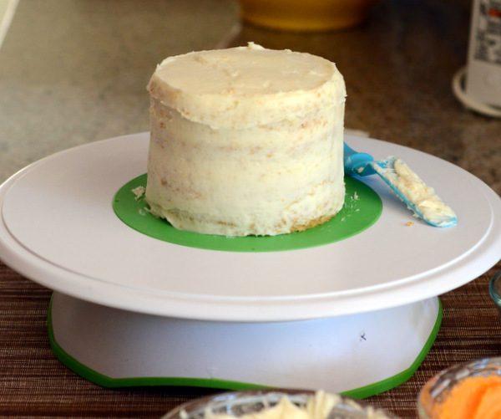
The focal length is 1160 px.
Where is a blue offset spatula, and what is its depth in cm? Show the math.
Pixel: (402, 186)
Endpoints: (344, 147), (457, 222)
Span in pixels = sqrt((457 - 344)^2 + (222 - 147)^2) = 136 px
Physical span ≈ 8.4 cm
Distance = focal length * physical span / span in pixels = 1160 * 8.4 / 136 = 71.6 cm
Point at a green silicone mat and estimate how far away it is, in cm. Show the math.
Pixel: (323, 234)
Endpoints: (120, 219), (373, 222)
Span in pixels = sqrt((373 - 120)^2 + (222 - 219)^2) = 253 px
Physical span ≈ 15.2 cm
Distance = focal length * physical span / span in pixels = 1160 * 15.2 / 253 = 69.7 cm
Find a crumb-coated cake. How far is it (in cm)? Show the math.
Pixel: (245, 140)
Endpoints: (149, 150), (342, 132)
Span in pixels = sqrt((342 - 149)^2 + (150 - 132)^2) = 194 px
Physical span ≈ 11.4 cm
Distance = focal length * physical span / span in pixels = 1160 * 11.4 / 194 = 68.2 cm
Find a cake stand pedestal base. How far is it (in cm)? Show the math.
Pixel: (245, 349)
Endpoints: (52, 345), (426, 352)
Span in pixels = sqrt((426 - 52)^2 + (352 - 345)^2) = 374 px
Physical span ≈ 21.3 cm
Distance = focal length * physical span / span in pixels = 1160 * 21.3 / 374 = 66.1 cm
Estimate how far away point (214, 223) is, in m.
0.68
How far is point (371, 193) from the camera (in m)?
0.75
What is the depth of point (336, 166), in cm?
70.5
